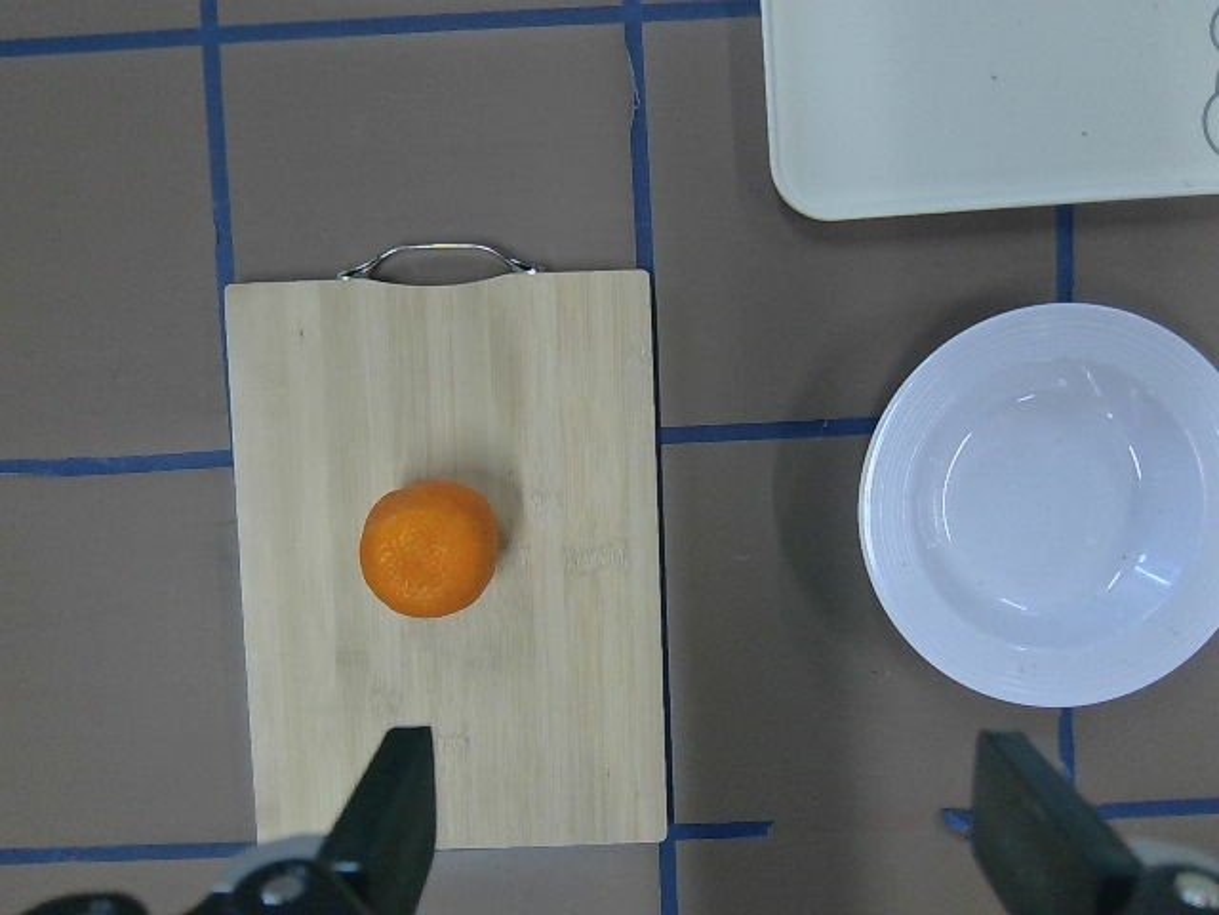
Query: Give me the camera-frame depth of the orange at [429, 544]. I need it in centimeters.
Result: 45
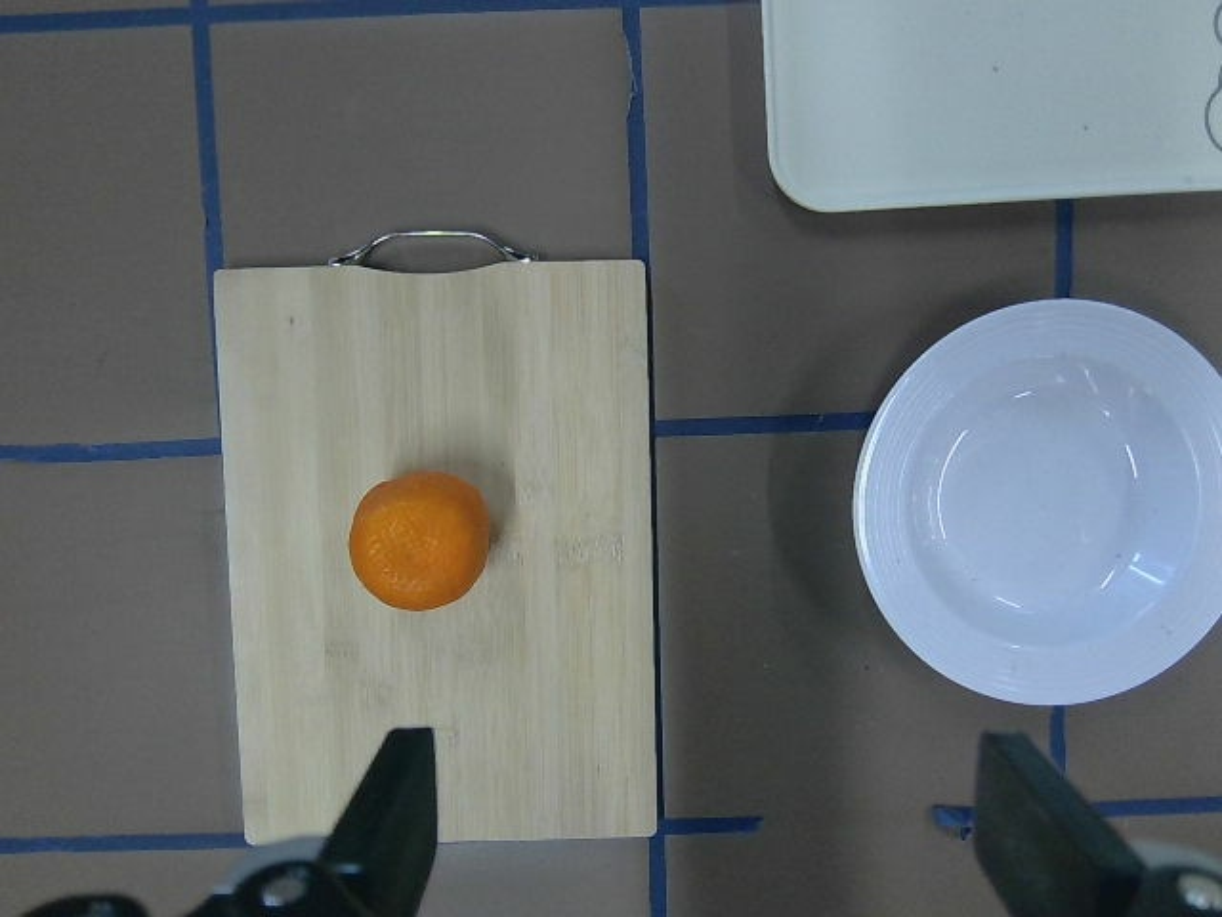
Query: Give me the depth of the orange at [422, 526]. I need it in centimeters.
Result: 45
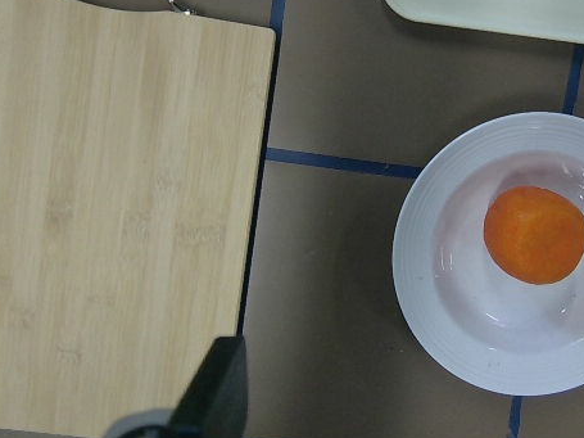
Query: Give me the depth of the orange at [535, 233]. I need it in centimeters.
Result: 42
